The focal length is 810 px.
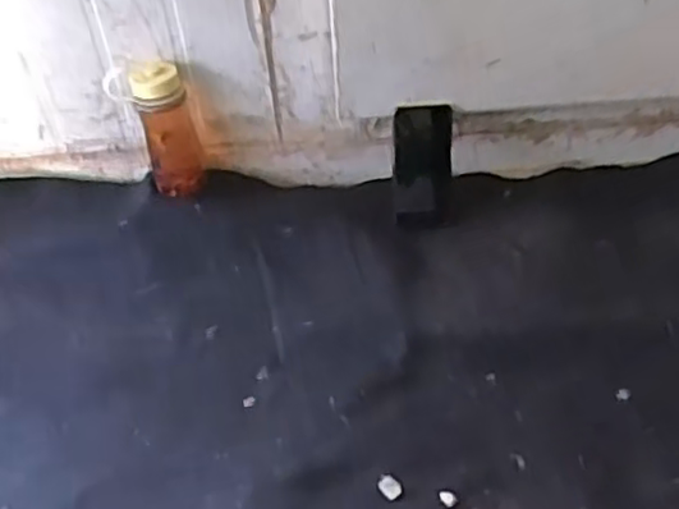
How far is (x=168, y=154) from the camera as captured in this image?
43.04 inches

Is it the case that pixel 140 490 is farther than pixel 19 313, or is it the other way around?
pixel 19 313

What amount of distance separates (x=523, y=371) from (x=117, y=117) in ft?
2.12

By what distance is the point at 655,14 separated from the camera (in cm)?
97.9

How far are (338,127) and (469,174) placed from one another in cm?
20.6

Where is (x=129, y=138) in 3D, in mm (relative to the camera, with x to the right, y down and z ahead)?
(-300, -166, 1151)

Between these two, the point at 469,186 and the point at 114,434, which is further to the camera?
the point at 469,186

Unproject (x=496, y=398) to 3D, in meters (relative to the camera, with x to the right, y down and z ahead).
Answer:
(0.184, 0.168, 0.943)

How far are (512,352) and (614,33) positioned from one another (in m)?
0.42

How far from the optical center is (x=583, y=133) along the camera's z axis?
1.16m

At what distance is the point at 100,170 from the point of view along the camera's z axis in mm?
1189

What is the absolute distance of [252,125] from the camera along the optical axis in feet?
3.73

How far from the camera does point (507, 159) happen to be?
117.2 centimetres

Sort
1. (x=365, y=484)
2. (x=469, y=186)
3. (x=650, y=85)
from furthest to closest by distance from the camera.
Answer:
(x=469, y=186) > (x=650, y=85) > (x=365, y=484)

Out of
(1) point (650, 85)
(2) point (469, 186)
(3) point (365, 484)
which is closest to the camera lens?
(3) point (365, 484)

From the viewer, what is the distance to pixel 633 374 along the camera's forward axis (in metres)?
0.94

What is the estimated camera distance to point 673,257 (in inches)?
40.58

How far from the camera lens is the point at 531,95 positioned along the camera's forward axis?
1.09m

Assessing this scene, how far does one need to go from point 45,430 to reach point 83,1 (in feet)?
1.73

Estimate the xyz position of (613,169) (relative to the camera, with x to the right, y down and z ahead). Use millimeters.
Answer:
(405, -126, 1197)

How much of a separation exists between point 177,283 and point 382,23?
437 mm

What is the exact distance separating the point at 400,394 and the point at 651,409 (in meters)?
0.28

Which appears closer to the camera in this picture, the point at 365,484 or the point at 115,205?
the point at 365,484
